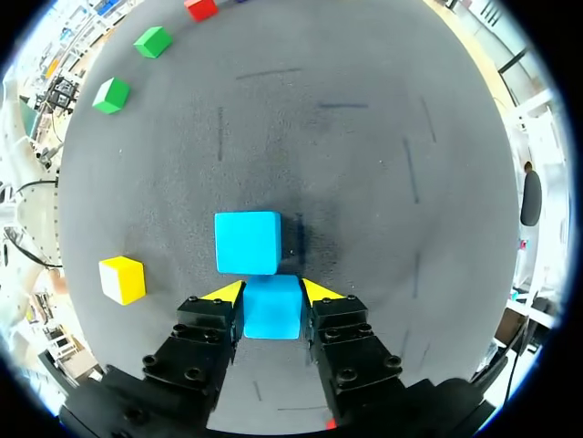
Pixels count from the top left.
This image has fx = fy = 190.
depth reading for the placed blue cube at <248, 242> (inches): 3.5
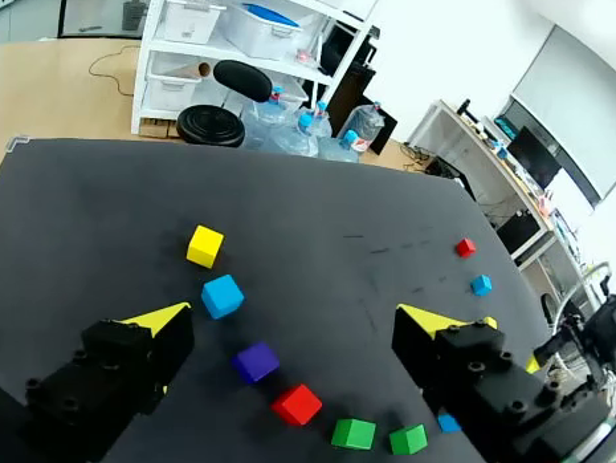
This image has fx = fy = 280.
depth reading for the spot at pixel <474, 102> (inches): 96.0
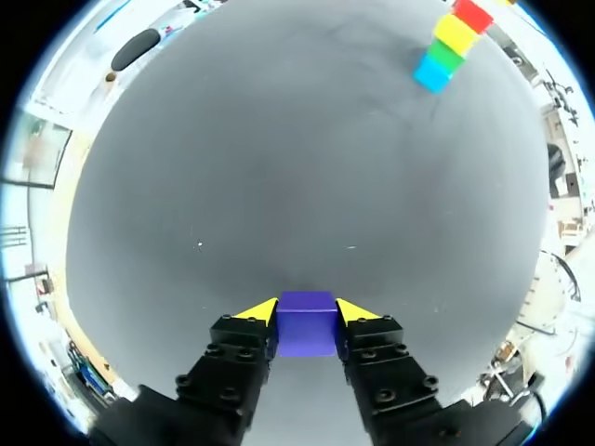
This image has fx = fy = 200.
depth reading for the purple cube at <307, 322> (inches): 3.7
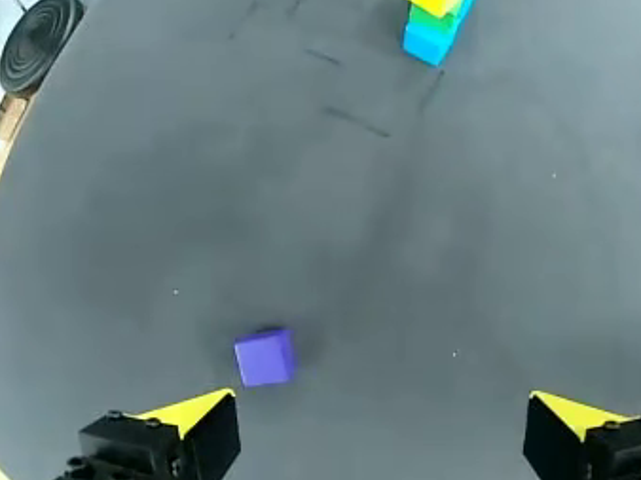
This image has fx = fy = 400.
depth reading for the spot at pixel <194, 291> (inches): 11.0
